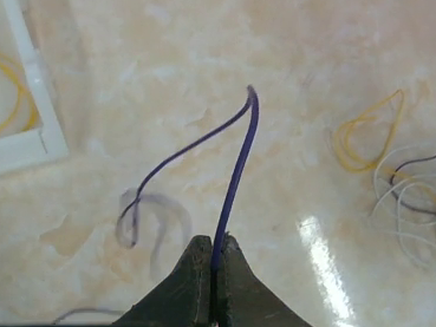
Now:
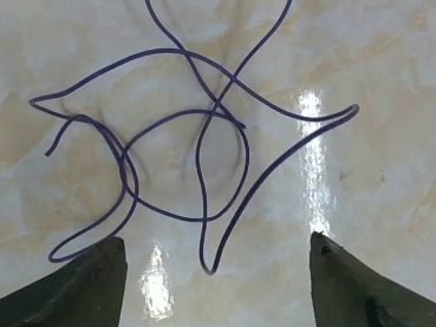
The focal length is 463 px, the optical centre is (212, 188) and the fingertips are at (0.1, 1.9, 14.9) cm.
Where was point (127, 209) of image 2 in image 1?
[144, 272]
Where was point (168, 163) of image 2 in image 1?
[163, 239]
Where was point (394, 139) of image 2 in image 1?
[301, 200]
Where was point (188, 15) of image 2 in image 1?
[161, 155]
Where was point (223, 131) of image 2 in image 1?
[192, 215]
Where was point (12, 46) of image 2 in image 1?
[66, 190]
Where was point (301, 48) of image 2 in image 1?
[229, 160]
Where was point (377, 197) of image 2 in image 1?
[301, 238]
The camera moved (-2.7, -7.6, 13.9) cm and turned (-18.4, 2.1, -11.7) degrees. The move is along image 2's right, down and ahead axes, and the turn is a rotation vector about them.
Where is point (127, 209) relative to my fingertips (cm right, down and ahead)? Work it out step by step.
In image 1: (144, 272)
Lens distortion: small
With the camera's turn undone = (144, 272) rotated by (18.4, -2.1, 11.7) degrees = (126, 106)
Disparity in y = 106 - 209 = -103 px
Pixels from centre = 106 - 188 = -82 px
Depth = (focal length × move down - pixels from centre × move ahead) / disparity = (463 × (-7.6) - (-82) × 13.9) / (-103) = (-3518.8 - (-1139.8)) / (-103) = -2379 / (-103) = 23.1 cm
Right of the camera = (x - centre x) × depth / focal length = (127 - 212) × 23.1 / 463 = -4.2 cm
Down from the camera = (y - centre y) × depth / focal length = (209 - 188) × 23.1 / 463 = 1.0 cm
Offset = (right, down, depth) - fingertips = (-4.2, 1.0, 23.1) - (0.1, 1.9, 14.9) = (-4.3, -0.9, 8.2) cm
Would the fingertips close on that exact spot? no
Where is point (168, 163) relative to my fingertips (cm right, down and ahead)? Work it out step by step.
In image 1: (163, 239)
Lens distortion: small
With the camera's turn undone = (163, 239) rotated by (18.4, -2.1, 11.7) degrees = (151, 76)
Disparity in y = 76 - 163 = -87 px
Pixels from centre = 76 - 188 = -112 px
Depth = (focal length × move down - pixels from centre × move ahead) / disparity = (463 × (-7.6) - (-112) × 13.9) / (-87) = (-3518.8 - (-1556.8)) / (-87) = -1962 / (-87) = 22.6 cm
Right of the camera = (x - centre x) × depth / focal length = (168 - 212) × 22.6 / 463 = -2.1 cm
Down from the camera = (y - centre y) × depth / focal length = (163 - 188) × 22.6 / 463 = -1.2 cm
Offset = (right, down, depth) - fingertips = (-2.1, -1.2, 22.6) - (0.1, 1.9, 14.9) = (-2.2, -3.1, 7.7) cm
Would the fingertips close on that exact spot? no
